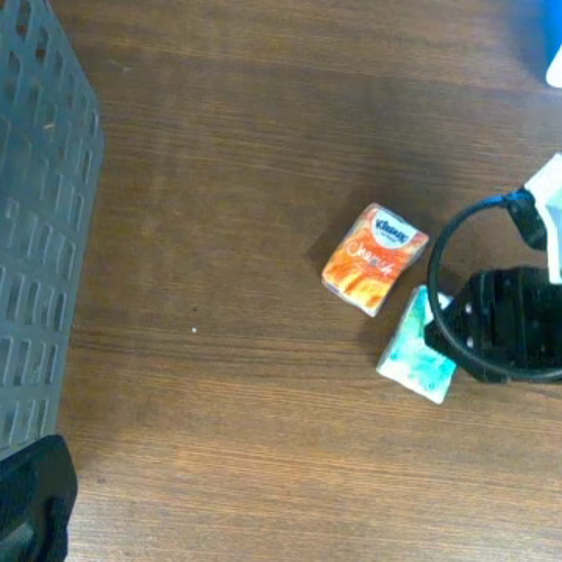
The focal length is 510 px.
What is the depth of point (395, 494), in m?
0.386
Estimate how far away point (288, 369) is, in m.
0.403
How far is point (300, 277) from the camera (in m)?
0.418
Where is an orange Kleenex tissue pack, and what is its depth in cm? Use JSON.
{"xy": [383, 244], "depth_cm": 39.9}
